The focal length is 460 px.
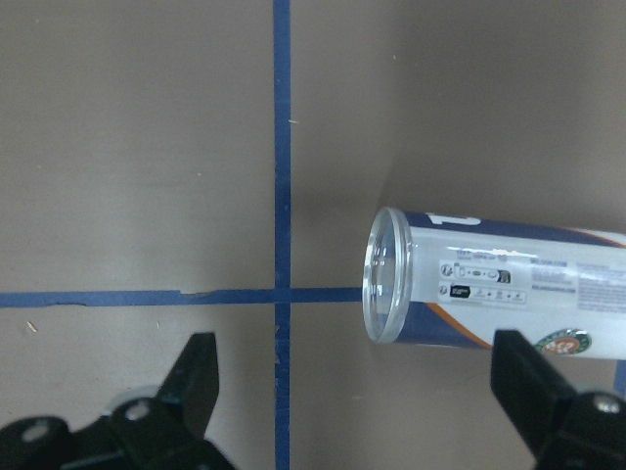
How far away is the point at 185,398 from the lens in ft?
0.372

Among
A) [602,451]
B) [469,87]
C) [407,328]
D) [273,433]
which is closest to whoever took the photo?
[602,451]

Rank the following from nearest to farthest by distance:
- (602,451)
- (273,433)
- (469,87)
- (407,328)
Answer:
(602,451) < (407,328) < (469,87) < (273,433)

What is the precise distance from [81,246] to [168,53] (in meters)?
0.125

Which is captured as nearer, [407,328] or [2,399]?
[407,328]

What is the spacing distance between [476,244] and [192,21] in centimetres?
19.9

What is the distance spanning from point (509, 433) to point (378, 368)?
0.360 feet

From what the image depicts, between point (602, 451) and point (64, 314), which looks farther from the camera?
point (64, 314)

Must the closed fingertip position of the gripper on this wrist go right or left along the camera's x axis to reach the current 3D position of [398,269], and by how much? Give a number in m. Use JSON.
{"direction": "right", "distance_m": 0.026}

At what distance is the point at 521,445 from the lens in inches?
12.85

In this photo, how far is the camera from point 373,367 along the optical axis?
1.002 feet

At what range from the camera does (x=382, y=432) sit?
0.315m

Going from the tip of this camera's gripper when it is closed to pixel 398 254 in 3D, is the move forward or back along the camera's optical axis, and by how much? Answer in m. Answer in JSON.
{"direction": "forward", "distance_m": 0.063}

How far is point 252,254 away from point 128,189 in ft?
0.272

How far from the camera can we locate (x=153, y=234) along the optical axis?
0.911 feet

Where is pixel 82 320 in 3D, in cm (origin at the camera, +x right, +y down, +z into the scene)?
(-14.8, 5.4, 28.3)

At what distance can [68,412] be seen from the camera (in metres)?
0.292

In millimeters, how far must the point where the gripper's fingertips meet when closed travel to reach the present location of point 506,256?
112

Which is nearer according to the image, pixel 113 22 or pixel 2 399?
pixel 113 22

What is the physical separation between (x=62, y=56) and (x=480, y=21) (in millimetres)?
243

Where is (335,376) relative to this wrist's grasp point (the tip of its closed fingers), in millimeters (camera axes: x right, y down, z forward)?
(-2, 57, 145)

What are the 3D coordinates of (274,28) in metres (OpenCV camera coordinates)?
(-0.027, -0.118, 0.263)

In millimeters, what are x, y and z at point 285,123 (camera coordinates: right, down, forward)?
(-21, -65, 273)

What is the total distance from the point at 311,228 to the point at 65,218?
0.482 ft

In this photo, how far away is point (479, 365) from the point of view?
0.312 m

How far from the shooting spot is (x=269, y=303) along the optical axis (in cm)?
29.1

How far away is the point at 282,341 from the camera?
29.6 centimetres
